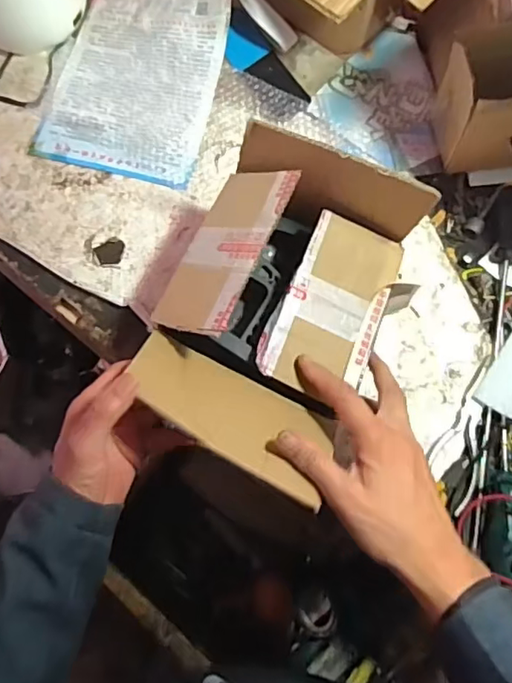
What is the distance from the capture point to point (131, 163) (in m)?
0.64

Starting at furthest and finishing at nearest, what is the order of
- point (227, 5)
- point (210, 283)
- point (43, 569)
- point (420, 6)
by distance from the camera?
point (227, 5) > point (420, 6) > point (210, 283) > point (43, 569)

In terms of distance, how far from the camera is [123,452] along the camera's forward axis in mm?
468

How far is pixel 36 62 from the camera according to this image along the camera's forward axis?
0.67m

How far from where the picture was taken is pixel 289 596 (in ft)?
2.32

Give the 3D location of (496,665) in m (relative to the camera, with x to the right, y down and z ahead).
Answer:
(0.135, 0.181, 0.387)

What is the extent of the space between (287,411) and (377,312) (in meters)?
0.12

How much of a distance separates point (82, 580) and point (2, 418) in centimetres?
97.2

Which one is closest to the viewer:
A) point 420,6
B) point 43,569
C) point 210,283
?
point 43,569

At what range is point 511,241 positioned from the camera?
0.65 metres

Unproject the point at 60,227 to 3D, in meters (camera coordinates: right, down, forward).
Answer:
(-0.228, -0.134, 0.611)

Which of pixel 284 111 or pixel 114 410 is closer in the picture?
pixel 114 410

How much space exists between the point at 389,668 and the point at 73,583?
1.398 feet

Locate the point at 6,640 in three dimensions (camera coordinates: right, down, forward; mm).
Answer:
(-165, 190, 384)

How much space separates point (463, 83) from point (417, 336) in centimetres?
26.0

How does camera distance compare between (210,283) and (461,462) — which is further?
(461,462)

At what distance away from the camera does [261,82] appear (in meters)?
0.66

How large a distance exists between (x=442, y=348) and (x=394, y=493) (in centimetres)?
23.2

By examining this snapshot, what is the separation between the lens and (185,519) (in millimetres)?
718

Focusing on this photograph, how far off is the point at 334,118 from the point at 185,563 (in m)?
0.56

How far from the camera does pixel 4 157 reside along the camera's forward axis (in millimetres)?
629

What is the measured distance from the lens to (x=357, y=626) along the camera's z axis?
0.71m

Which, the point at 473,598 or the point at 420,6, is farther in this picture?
the point at 420,6
